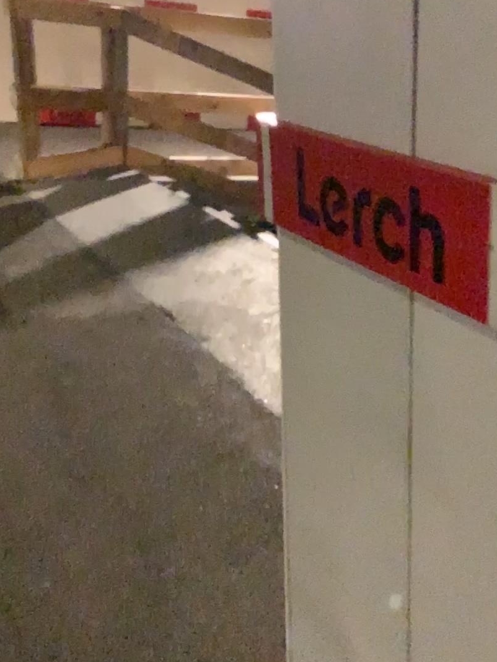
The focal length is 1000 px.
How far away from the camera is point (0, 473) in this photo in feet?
9.13

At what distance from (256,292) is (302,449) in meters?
2.55

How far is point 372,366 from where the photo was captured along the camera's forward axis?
126 centimetres

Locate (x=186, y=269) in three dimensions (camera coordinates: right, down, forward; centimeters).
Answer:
(-26, -27, 432)

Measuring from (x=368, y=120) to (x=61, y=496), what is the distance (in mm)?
1750

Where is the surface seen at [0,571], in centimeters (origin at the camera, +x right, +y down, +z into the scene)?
(-56, 54, 238)

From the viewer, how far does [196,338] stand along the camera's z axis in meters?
3.60

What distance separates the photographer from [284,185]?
4.44 ft

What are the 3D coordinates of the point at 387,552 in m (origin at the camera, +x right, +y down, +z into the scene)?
(0.18, 0.29, 1.32)

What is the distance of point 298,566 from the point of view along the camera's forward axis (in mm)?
1637

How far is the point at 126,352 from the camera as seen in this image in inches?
138

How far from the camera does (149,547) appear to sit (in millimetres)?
2414

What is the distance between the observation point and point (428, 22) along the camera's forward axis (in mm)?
1008

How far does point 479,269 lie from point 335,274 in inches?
12.0

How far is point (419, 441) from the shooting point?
1185 mm
